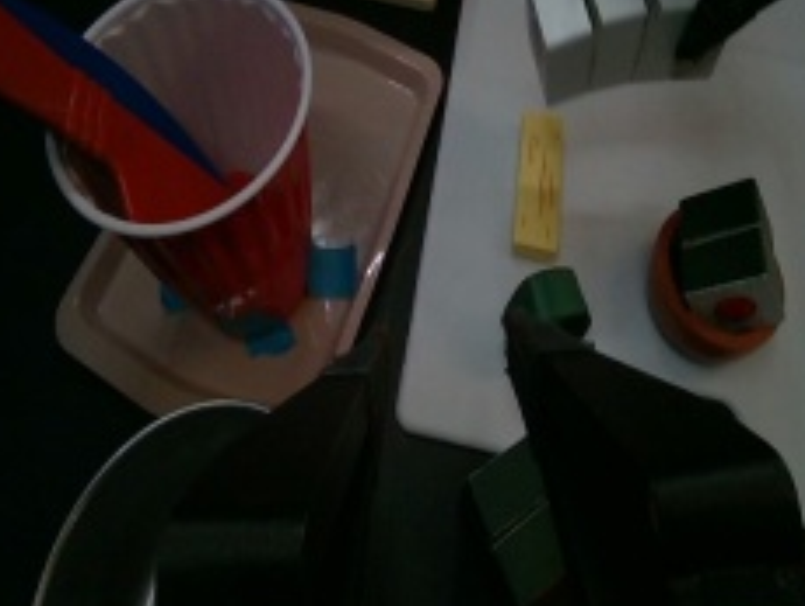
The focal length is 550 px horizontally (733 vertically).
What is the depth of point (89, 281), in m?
0.22
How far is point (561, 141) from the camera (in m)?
0.25
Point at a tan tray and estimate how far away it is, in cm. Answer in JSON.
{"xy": [372, 106], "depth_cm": 26.1}
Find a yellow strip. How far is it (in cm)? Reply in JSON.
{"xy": [537, 194], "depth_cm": 23.9}
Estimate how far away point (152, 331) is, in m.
0.22
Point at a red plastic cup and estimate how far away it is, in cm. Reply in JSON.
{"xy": [225, 54], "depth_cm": 19.3}
